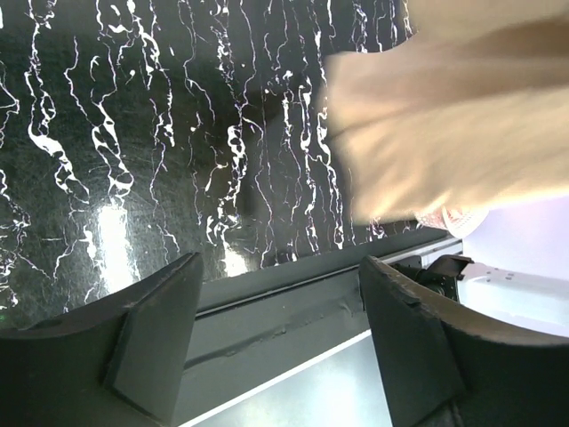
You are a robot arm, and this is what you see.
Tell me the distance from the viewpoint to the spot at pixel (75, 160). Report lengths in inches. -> The spot at pixel (75, 160) appears at a camera distance of 14.0in.
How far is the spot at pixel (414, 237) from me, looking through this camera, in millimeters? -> The spot at pixel (414, 237) is at a depth of 764mm.
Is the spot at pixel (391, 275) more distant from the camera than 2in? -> yes
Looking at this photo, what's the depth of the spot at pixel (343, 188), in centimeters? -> From where the picture was taken, the spot at pixel (343, 188) is about 61.1cm away.
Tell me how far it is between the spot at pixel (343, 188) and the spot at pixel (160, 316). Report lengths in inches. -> The distance from the spot at pixel (343, 188) to the spot at pixel (160, 316) is 21.1in.
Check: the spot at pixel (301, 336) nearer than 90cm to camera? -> yes
